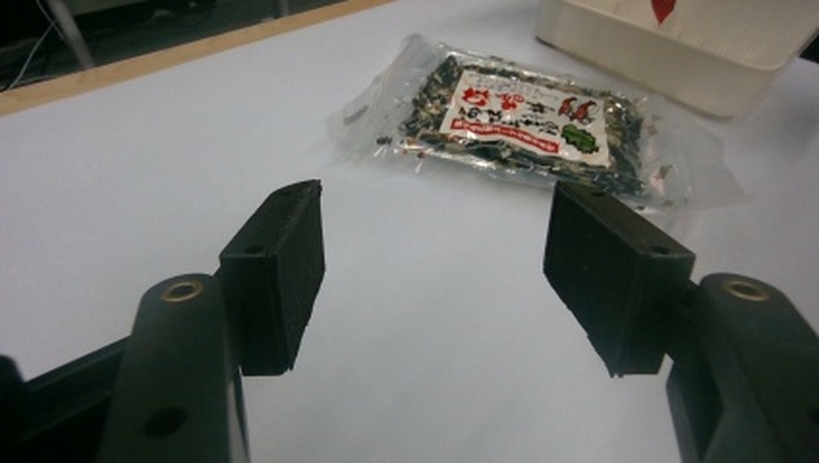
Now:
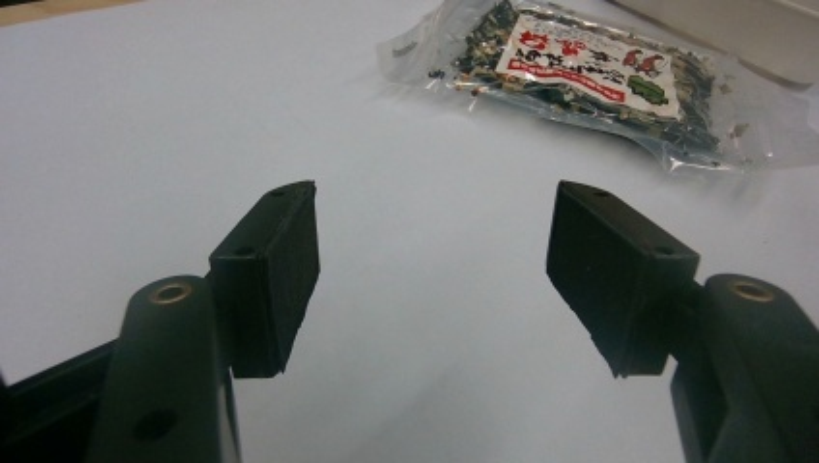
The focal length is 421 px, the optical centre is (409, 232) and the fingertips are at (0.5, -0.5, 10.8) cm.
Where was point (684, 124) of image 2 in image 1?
[612, 171]
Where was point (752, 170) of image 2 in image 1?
[672, 212]
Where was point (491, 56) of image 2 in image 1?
[436, 116]
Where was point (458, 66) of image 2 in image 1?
[405, 130]
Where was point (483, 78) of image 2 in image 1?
[428, 140]
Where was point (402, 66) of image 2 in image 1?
[353, 133]
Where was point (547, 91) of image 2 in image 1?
[486, 149]
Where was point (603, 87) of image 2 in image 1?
[539, 140]
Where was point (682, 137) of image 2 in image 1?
[610, 185]
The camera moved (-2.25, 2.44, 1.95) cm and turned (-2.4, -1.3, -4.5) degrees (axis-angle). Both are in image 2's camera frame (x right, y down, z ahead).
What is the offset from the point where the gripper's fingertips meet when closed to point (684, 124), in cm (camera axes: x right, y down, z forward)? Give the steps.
Same point in image 1: (612, 171)
Lens distortion: small
Corrected for the turn = (612, 171) rotated by (2.4, 1.3, 4.5) degrees = (630, 169)
Disparity in x = 630 - 684 = -54 px
Pixels from centre = 630 - 409 = 221 px
Depth = (focal length * move right - pixels from centre * move ahead) / disparity = (421 * (-2.25) - 221 * 1.95) / (-54) = (-947.25 - 430.95) / (-54) = -1378.2 / (-54) = 25.5 cm
Right of the camera ~ 16.8 cm
Down from the camera ~ -6.6 cm
From the fingertips = (right, down, depth) - fingertips = (16.8, -6.6, 25.5) - (0.5, -0.5, 10.8) = (16.3, -6.1, 14.7) cm
Would the fingertips close on that exact spot? no
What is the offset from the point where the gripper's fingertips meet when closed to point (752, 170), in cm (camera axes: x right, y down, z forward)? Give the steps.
Same point in image 1: (672, 212)
Lens distortion: small
Corrected for the turn = (672, 212) rotated by (2.4, 1.3, 4.5) degrees = (687, 215)
Disparity in x = 687 - 752 = -65 px
Pixels from centre = 687 - 409 = 278 px
Depth = (focal length * move right - pixels from centre * move ahead) / disparity = (421 * (-2.25) - 278 * 1.95) / (-65) = (-947.25 - 542.1) / (-65) = -1489.35 / (-65) = 22.9 cm
Right of the camera ~ 18.9 cm
Down from the camera ~ -3.4 cm
From the fingertips = (right, down, depth) - fingertips = (18.9, -3.4, 22.9) - (0.5, -0.5, 10.8) = (18.4, -2.9, 12.1) cm
Would the fingertips close on that exact spot? no
